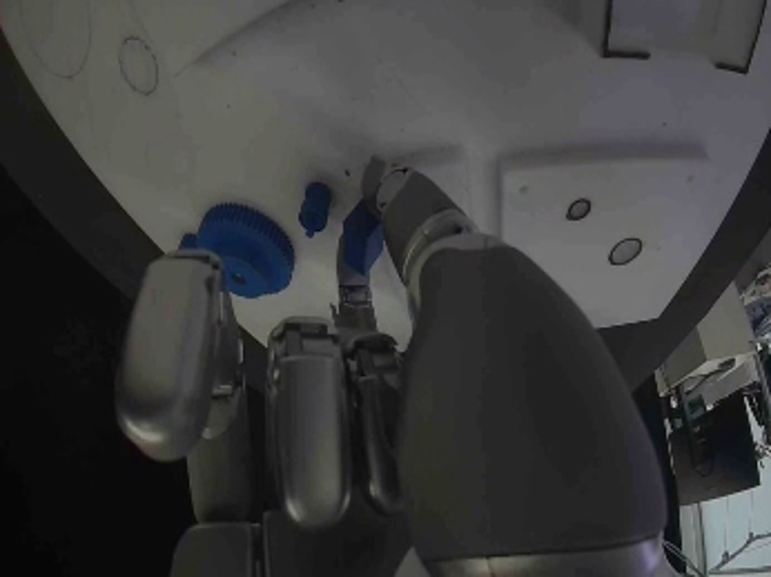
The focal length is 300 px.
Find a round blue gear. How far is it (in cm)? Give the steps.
Position in the image: (255, 250)
Endpoints: (217, 207), (280, 291)
Span in pixels = √((280 - 217)² + (291 - 207)²) = 105 px
Physical span ≈ 5.6 cm
Distance from the camera = focal length · physical span / span in pixels = 300 · 5.6 / 105 = 16.0 cm
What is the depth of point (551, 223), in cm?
14.3
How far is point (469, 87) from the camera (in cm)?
10.3
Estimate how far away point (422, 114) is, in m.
0.112
